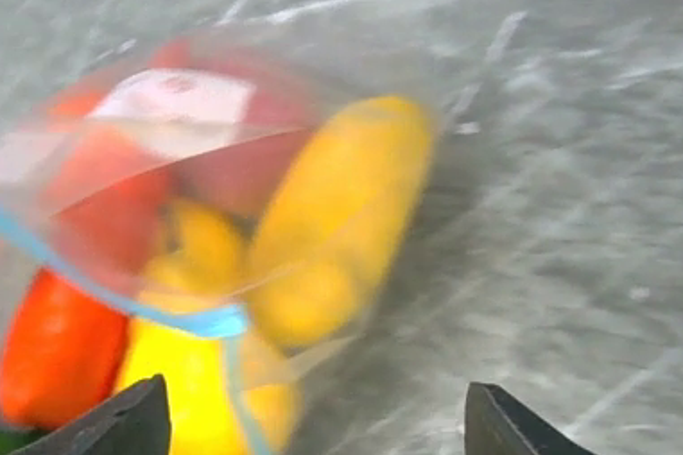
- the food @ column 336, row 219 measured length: 12 centimeters
